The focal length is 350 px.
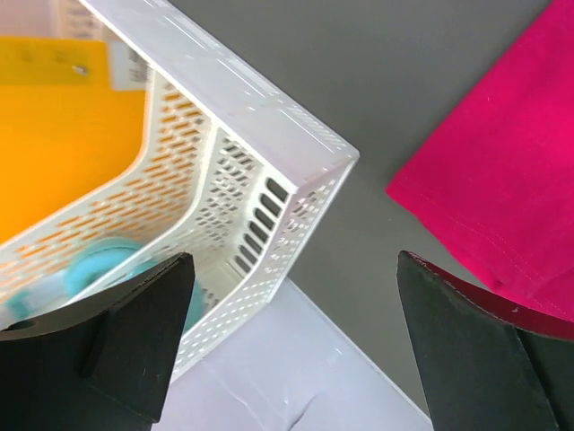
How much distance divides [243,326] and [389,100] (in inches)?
12.62

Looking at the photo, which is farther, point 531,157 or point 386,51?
point 386,51

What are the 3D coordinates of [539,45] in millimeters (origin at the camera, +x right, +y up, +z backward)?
(136, 93, -190)

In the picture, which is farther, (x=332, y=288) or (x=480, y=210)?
(x=332, y=288)

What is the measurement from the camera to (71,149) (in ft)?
1.080

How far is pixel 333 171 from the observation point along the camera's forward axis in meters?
0.273

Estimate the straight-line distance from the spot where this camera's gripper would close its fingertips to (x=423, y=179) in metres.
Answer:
0.153

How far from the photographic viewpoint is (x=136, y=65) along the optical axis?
314mm

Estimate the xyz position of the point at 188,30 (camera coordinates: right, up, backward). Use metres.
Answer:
(-0.100, 0.180, -0.338)

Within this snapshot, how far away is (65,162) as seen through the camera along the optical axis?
334 mm

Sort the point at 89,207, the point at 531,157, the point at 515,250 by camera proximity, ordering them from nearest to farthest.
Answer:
the point at 531,157 < the point at 515,250 < the point at 89,207

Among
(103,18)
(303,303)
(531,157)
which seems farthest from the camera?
(303,303)

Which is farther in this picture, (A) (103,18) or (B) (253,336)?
(B) (253,336)

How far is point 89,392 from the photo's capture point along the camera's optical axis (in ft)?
0.250

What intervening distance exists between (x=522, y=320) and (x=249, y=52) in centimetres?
31.9

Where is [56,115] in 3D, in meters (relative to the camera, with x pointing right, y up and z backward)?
(-0.205, 0.088, -0.303)

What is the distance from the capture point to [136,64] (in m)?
0.313

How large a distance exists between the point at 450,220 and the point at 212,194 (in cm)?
20.7

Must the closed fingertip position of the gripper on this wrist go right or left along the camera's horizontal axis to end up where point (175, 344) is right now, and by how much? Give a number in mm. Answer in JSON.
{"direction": "left", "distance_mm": 44}

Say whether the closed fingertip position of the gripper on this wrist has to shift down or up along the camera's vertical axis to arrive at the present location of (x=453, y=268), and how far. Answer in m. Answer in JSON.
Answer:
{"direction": "down", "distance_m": 0.024}

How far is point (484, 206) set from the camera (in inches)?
9.50

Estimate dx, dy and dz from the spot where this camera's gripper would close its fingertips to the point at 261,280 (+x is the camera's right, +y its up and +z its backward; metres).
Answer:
(-0.032, -0.046, -0.207)

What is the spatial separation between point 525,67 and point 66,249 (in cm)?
41.6

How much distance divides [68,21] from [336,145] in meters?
0.304

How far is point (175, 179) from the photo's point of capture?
410 millimetres

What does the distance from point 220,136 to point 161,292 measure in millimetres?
181

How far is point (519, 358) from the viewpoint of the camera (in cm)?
6.7
